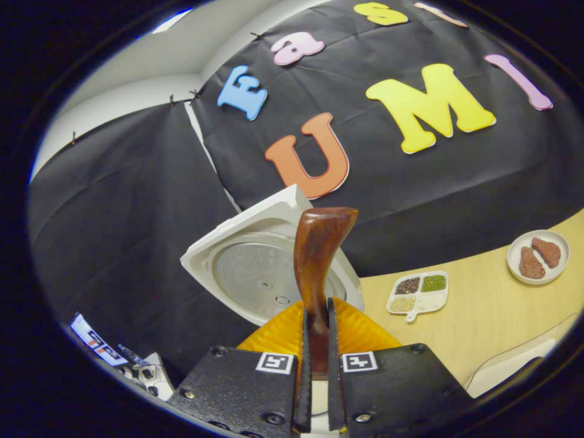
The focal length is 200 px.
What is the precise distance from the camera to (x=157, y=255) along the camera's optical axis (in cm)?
60.9

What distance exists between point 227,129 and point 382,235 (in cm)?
81.0

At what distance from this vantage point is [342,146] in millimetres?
573

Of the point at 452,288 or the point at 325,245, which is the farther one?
the point at 452,288

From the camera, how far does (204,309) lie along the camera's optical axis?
642 mm

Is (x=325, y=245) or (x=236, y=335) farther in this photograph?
(x=236, y=335)

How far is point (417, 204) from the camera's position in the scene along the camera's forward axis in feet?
1.67

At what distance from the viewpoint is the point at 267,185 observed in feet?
2.50

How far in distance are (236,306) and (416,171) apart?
0.59 meters

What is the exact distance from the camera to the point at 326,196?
659mm

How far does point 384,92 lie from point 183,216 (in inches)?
34.75

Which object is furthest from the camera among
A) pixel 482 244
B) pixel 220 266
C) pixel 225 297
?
pixel 482 244

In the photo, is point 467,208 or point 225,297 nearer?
point 225,297

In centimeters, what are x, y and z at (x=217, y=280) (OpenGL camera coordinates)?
(-9.6, -8.6, -22.3)

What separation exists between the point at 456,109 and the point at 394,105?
8.14 inches

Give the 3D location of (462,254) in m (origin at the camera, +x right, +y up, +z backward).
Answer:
(0.566, -0.136, -0.459)

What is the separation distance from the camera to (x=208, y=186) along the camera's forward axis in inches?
31.52

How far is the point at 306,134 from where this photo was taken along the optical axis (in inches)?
24.30

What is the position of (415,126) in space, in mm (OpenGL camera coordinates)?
(353, 319, -432)

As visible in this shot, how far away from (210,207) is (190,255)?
24.67 inches

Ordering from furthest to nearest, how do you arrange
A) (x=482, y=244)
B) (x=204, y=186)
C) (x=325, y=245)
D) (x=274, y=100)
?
(x=204, y=186) > (x=274, y=100) > (x=482, y=244) > (x=325, y=245)

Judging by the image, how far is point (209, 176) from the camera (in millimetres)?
813

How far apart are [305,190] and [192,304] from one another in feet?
2.18
